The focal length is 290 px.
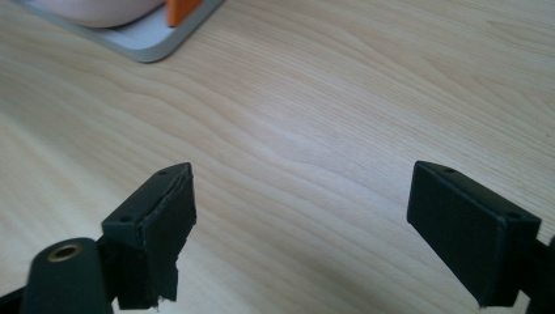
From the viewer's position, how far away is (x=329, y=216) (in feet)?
0.493

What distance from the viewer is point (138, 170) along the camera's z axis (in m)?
0.174

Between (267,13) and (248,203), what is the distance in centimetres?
15.7

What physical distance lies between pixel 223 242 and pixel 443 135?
5.45 inches

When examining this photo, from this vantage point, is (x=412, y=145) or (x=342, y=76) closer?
(x=412, y=145)

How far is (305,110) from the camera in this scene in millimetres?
182

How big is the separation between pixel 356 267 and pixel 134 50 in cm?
20.7

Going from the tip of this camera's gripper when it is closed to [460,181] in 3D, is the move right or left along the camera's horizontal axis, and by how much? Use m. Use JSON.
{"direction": "right", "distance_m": 0.043}

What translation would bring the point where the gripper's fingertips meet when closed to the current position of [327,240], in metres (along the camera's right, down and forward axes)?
(0.017, 0.036, 0.033)

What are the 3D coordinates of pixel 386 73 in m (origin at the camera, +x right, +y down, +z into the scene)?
(0.073, -0.055, 0.189)

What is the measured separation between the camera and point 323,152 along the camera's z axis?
0.549 feet

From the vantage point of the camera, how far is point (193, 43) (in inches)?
8.65

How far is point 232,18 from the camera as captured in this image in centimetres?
22.8

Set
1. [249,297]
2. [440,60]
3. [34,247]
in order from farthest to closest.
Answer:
[440,60]
[34,247]
[249,297]

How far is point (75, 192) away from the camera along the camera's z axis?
0.561 ft

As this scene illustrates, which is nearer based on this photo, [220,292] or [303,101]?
[220,292]

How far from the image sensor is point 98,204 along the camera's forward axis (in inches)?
6.53

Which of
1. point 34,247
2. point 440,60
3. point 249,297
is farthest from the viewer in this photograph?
point 440,60

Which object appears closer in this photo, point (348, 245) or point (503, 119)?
point (348, 245)

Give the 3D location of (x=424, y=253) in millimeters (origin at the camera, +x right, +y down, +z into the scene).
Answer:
(72, 47, 138)

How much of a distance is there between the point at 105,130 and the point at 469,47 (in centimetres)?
25.2

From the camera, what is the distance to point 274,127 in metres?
0.178

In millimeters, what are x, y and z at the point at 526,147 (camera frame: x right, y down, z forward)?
(139, -5, 157)

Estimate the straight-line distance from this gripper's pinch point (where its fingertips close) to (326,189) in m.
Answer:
0.050

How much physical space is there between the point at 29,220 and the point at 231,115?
0.133 meters

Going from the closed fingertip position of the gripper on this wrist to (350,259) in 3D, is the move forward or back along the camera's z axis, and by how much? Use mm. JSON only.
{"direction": "forward", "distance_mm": 28}

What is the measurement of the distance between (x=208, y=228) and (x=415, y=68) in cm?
16.5
